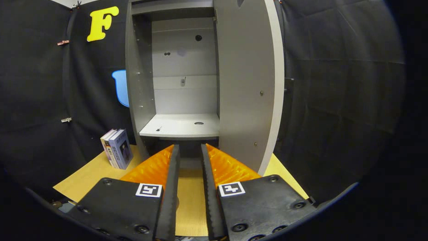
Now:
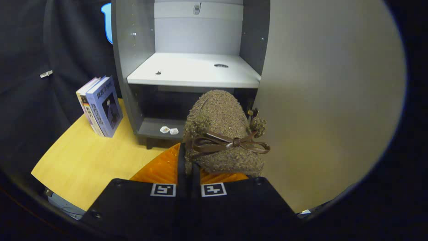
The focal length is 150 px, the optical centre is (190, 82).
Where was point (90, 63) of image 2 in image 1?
[105, 117]
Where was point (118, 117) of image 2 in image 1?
[130, 157]
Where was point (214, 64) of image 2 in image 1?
[194, 122]
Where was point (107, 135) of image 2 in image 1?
[122, 167]
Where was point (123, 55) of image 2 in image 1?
[136, 116]
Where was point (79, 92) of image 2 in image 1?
[103, 138]
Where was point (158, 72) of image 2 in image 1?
[158, 129]
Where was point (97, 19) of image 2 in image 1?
[109, 83]
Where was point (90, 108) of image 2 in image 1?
[111, 149]
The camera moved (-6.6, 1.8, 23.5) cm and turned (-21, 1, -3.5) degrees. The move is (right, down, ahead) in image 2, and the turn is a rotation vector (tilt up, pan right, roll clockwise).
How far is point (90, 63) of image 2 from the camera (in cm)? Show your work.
Same point in image 1: (105, 117)
Lens distortion: too large to triangulate
Depth ≈ 69.0 cm
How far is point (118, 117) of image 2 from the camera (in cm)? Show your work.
Same point in image 1: (130, 157)
Lens distortion: too large to triangulate
Depth ≈ 58.3 cm
